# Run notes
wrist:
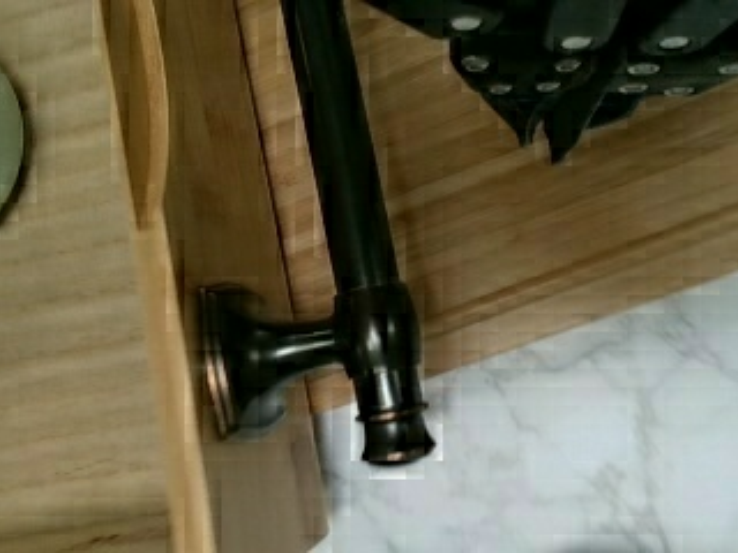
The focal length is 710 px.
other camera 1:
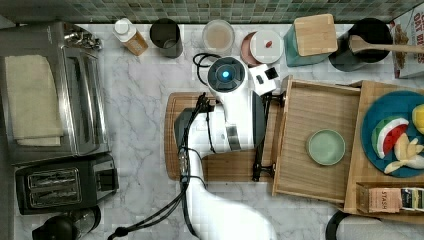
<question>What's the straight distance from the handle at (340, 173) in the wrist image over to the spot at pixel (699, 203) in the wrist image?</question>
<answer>0.149 meters</answer>
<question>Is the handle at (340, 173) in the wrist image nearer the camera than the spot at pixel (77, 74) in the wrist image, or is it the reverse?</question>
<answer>the handle at (340, 173) in the wrist image</answer>
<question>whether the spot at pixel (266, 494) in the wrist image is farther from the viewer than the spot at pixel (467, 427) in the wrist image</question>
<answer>no</answer>
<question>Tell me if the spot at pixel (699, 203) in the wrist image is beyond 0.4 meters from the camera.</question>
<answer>no</answer>
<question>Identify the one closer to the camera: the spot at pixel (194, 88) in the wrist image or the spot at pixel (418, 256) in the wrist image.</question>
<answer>the spot at pixel (194, 88) in the wrist image</answer>
